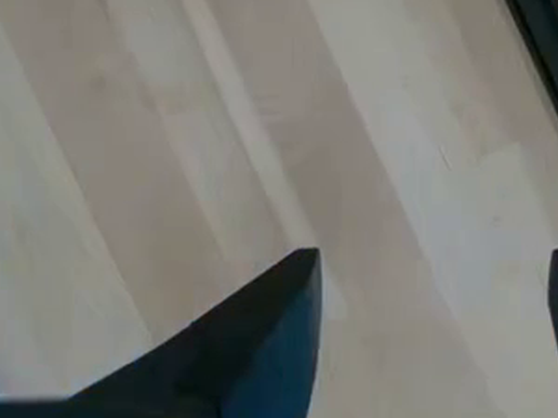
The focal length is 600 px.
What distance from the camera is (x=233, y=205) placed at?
1.017 ft

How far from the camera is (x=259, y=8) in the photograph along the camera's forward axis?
1.011 feet

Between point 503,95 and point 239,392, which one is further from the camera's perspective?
point 503,95

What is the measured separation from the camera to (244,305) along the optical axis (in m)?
0.08

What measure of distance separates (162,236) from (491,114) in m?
0.18

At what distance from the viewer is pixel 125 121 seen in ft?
1.02

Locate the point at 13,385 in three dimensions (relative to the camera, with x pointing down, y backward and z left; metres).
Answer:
(0.084, -0.312, 0.125)

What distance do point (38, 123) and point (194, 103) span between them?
0.248 feet

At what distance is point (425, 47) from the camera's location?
0.31 metres

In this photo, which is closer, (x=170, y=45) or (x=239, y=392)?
(x=239, y=392)

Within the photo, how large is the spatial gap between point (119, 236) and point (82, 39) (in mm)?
100

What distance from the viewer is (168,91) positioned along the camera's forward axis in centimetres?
31.0

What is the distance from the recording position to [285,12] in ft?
1.01

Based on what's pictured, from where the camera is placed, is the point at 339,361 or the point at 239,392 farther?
the point at 339,361

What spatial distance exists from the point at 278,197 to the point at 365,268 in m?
0.06

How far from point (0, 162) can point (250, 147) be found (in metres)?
0.12

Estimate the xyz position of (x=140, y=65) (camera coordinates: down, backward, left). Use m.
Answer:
(-0.072, -0.310, 0.068)

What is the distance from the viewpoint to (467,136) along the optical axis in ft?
1.01

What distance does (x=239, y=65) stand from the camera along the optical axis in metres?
0.31

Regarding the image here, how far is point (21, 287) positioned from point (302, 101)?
0.16m

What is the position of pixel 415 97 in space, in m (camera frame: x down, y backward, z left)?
(-0.059, -0.308, -0.073)
